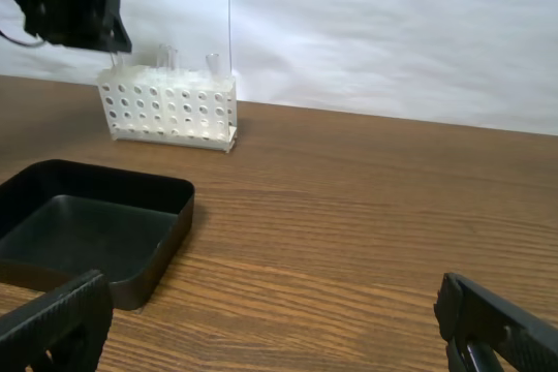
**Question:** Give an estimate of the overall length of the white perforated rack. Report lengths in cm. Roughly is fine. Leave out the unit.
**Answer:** 17

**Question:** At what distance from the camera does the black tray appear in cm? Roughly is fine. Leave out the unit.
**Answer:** 35

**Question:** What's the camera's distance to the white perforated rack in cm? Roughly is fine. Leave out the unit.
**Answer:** 44

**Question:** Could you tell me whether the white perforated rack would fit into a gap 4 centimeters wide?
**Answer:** no

